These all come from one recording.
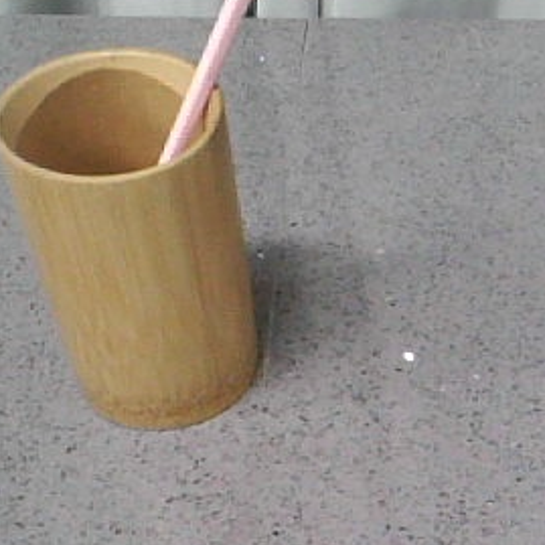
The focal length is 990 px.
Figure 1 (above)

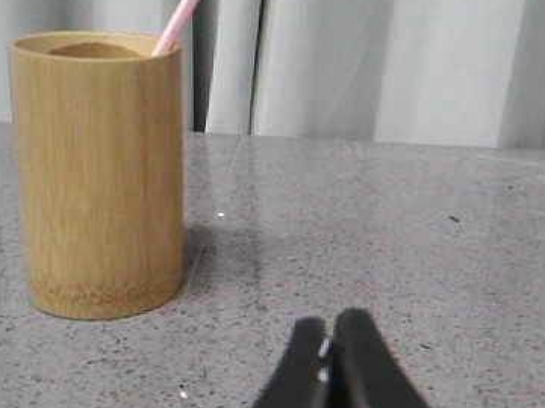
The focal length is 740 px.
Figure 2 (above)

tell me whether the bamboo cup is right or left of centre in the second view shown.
left
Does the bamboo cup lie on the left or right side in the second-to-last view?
left
